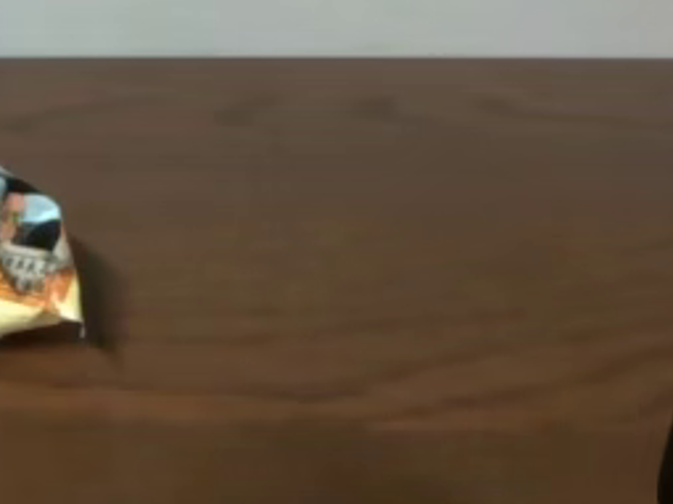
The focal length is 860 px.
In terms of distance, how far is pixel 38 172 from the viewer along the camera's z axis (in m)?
0.453

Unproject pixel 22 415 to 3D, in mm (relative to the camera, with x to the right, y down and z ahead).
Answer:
(-119, 62, 315)

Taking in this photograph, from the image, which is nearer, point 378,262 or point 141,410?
point 141,410

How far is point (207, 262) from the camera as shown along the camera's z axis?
0.400 m

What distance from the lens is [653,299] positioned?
0.400m

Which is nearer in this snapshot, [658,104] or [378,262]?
[378,262]

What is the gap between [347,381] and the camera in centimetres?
34.4

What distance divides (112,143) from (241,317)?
17.0cm

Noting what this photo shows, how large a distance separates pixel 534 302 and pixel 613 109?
0.218m

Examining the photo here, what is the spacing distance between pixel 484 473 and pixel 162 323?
0.464 feet

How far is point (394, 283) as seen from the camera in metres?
0.397

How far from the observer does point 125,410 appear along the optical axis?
0.321 m

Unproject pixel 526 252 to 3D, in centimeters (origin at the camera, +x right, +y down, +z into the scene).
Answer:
(8.8, -0.1, 42.4)

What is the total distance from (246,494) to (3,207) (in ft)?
0.508

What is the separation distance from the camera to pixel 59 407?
1.048ft

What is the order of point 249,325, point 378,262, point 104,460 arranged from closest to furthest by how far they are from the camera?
point 104,460
point 249,325
point 378,262

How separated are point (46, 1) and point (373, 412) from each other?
0.383 m

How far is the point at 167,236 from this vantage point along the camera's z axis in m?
0.413

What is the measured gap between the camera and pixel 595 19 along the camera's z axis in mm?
614

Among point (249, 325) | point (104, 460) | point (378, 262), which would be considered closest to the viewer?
point (104, 460)

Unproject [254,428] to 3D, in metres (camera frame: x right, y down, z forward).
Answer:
(-0.031, 0.065, 0.320)

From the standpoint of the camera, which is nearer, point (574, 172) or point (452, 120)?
point (574, 172)

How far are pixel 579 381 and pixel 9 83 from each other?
395 millimetres
